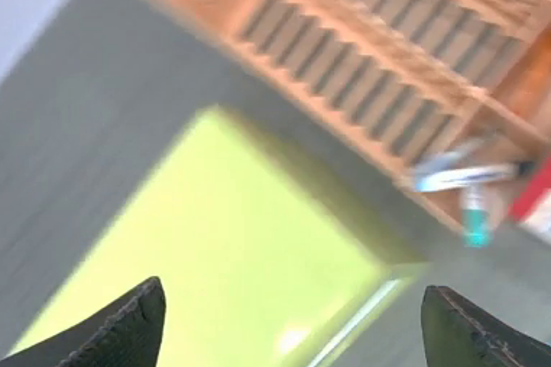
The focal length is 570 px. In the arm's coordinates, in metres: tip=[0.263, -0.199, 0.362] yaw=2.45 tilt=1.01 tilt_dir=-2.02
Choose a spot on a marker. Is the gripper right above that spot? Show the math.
Marker: pixel (460, 178)
Spot straight below the gripper: (453, 274)
Offset right in the picture ≈ 0.014 m
Offset up in the picture ≈ 0.070 m
Picture right, in the arm's axes = (cos(yaw), sin(yaw)) = (cos(2.45), sin(2.45)) = (-0.770, 0.638)
Picture up, in the arm's axes = (-sin(yaw), cos(yaw)) = (-0.638, -0.770)
Move = offset right × picture right + offset up × picture up = 0.014 × (-0.770, 0.638) + 0.070 × (-0.638, -0.770) = (-0.055, -0.045) m
New position = tip + move = (0.263, -0.199) + (-0.055, -0.045) = (0.208, -0.244) m
Distance to move = √((-0.055)² + (-0.045)²) = 0.071 m
Lined up (within 0.02 m)? 0.071 ≥ 0.02, so no
